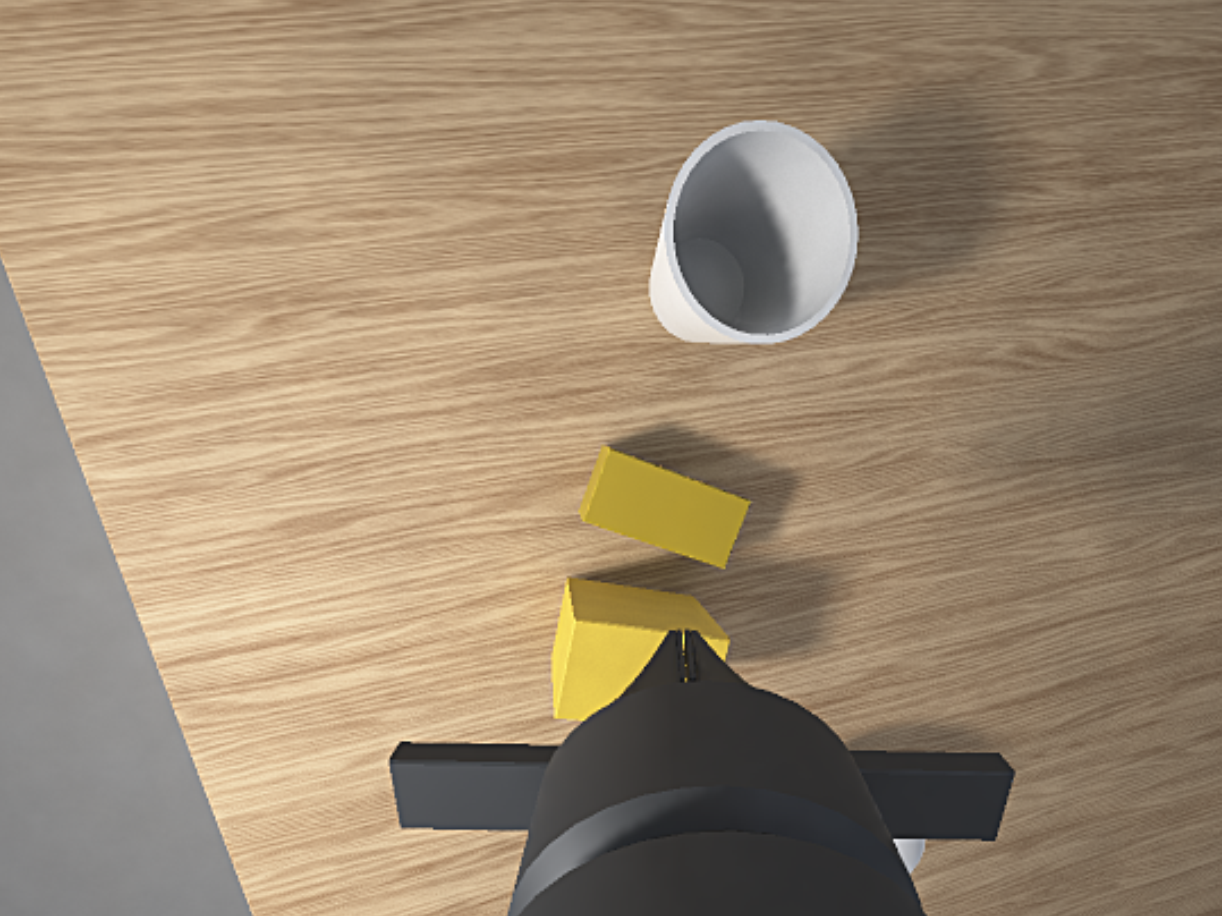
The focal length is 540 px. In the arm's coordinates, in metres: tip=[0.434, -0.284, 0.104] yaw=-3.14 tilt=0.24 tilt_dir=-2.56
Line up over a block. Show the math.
Block: at (663, 509)
Where the gripper would land: (623, 548)
Offset right in the image ~ 0.014 m
Offset up in the image ~ 0.025 m
Image right, in the arm's axes = (cos(yaw), sin(yaw)) = (cos(-3.14), sin(-3.14)) = (-1.000, -0.002)
Image up, in the arm's axes = (-sin(yaw), cos(yaw)) = (0.002, -1.000)
Move = offset right * image right + offset up * image up = 0.014 * (-1.000, -0.002) + 0.025 * (0.002, -1.000) = (-0.014, -0.025) m
New position = tip + move = (0.434, -0.284) + (-0.014, -0.025) = (0.420, -0.309) m
Length of the move = sqrt((-0.014)**2 + (-0.025)**2) = 0.029 m
Lined up before the move (within 0.02 m)? 0.029 >= 0.02, so no
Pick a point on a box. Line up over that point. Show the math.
Box: at (615, 640)
Where the gripper would land: (623, 548)
Offset right in the image ~ -0.013 m
Offset up in the image ~ -0.025 m
Image right, in the arm's axes = (cos(yaw), sin(yaw)) = (cos(-3.14), sin(-3.14)) = (-1.000, -0.002)
Image up, in the arm's axes = (-sin(yaw), cos(yaw)) = (0.002, -1.000)
Move = offset right * image right + offset up * image up = -0.013 * (-1.000, -0.002) + (-0.025) * (0.002, -1.000) = (0.013, 0.025) m
New position = tip + move = (0.434, -0.284) + (0.013, 0.025) = (0.447, -0.259) m
Length of the move = sqrt(0.013**2 + 0.025**2) = 0.028 m
Lined up before the move (within 0.02 m)? 0.028 >= 0.02, so no
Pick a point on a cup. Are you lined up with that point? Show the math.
Cup: at (753, 239)
Where the gripper would land: (623, 548)
Offset right in the image ~ 0.053 m
Offset up in the image ~ 0.144 m
Image right, in the arm's axes = (cos(yaw), sin(yaw)) = (cos(-3.14), sin(-3.14)) = (-1.000, -0.002)
Image up, in the arm's axes = (-sin(yaw), cos(yaw)) = (0.002, -1.000)
Move = offset right * image right + offset up * image up = 0.053 * (-1.000, -0.002) + 0.144 * (0.002, -1.000) = (-0.053, -0.144) m
New position = tip + move = (0.434, -0.284) + (-0.053, -0.144) = (0.381, -0.428) m
Length of the move = sqrt((-0.053)**2 + (-0.144)**2) = 0.153 m
Lined up (within 0.02 m)? 0.153 >= 0.02, so no
